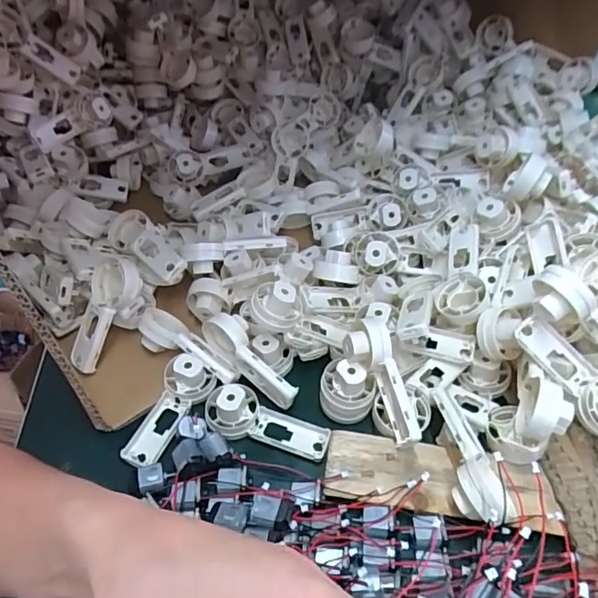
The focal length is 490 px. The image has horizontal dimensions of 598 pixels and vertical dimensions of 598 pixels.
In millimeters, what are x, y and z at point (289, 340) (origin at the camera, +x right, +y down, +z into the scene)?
(-8, 32, 378)

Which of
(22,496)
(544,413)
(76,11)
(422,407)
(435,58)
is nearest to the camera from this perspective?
(22,496)

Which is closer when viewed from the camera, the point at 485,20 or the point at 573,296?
the point at 573,296

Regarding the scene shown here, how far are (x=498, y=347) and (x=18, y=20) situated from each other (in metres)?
0.540

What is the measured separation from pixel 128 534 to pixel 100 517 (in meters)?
0.018

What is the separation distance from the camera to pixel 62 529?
0.205 meters

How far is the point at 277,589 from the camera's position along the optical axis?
0.169 m

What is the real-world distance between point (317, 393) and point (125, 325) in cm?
16.9

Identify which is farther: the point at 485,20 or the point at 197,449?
the point at 485,20

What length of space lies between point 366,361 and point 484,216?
6.57 inches

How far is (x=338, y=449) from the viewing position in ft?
1.115

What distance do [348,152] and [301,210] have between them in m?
0.100

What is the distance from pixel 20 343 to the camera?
1225 mm

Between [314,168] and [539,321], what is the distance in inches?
11.76

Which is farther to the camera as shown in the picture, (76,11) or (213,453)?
(76,11)

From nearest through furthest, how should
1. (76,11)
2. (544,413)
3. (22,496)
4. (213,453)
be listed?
(22,496)
(544,413)
(213,453)
(76,11)

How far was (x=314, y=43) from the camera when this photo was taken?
2.157 ft

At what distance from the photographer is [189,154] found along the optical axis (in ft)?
1.762

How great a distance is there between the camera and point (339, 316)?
0.411 m

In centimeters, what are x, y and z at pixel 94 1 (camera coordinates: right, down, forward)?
(-23.0, -33.5, 55.4)

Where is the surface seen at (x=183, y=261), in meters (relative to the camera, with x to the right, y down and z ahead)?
(-0.095, -0.031, 0.407)

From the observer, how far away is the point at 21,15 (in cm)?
48.8

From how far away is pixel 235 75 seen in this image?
2.036ft
